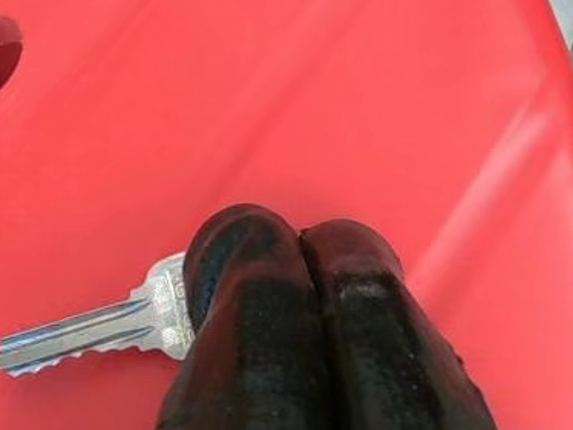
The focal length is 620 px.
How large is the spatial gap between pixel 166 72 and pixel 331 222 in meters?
0.05

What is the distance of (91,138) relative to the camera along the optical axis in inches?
4.90

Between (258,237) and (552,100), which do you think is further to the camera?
(552,100)

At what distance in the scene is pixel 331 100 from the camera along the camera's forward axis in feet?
0.38

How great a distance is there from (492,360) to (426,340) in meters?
0.04

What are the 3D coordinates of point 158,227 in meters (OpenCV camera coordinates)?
(-0.024, 0.002, 0.114)

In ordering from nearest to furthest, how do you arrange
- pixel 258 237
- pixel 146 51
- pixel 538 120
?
pixel 258 237
pixel 538 120
pixel 146 51

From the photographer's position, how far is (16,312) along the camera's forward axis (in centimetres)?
11.1

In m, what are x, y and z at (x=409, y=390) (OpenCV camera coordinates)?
(0.011, 0.016, 0.057)

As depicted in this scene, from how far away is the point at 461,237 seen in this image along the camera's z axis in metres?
0.10

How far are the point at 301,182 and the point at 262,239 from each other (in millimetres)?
30

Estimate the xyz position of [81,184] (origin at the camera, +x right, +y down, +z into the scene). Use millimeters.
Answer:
(-40, -6, 120)

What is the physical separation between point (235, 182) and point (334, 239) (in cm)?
3.4

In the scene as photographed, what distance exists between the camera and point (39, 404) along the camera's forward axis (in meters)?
0.10

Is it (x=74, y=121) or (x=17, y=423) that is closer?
(x=17, y=423)

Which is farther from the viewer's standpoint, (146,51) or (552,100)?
(146,51)

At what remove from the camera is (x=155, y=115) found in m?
0.12

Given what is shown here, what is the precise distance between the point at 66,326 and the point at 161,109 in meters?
0.05

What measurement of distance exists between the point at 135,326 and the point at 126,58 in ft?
0.20

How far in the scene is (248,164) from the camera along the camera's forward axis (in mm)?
116

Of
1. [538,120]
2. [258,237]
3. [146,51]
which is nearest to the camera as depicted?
[258,237]

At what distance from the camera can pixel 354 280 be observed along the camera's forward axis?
71 millimetres

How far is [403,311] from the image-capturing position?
0.07 metres
